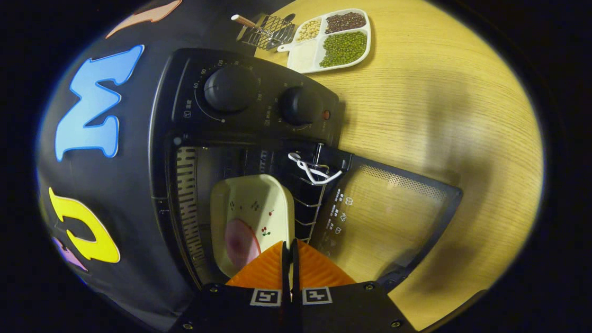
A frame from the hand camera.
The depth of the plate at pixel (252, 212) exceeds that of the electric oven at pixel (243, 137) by 4.5 centimetres.
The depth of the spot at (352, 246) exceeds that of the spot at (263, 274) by 9.1 centimetres.
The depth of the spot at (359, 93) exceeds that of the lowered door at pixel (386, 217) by 2.5 centimetres.
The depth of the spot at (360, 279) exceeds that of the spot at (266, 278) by 8.2 centimetres.
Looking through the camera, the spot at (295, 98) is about 12.1 centimetres away.
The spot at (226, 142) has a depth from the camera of 10.9 centimetres.
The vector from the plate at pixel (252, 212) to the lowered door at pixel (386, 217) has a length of 13.6 centimetres.
